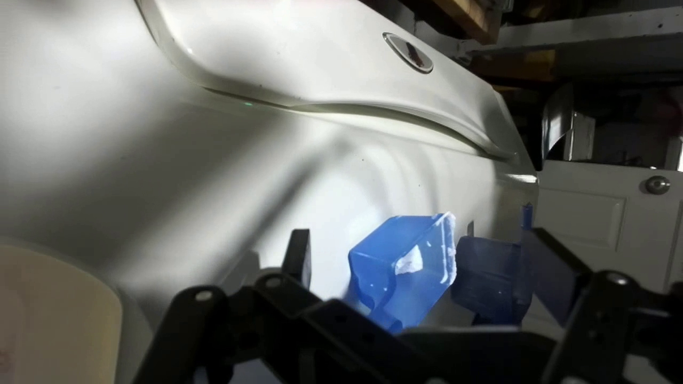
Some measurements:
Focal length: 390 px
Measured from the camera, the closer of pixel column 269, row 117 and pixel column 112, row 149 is pixel column 112, row 149.
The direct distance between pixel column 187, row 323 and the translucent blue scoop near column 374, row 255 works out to 16.7 cm.
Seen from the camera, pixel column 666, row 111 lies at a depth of 323.9 cm.
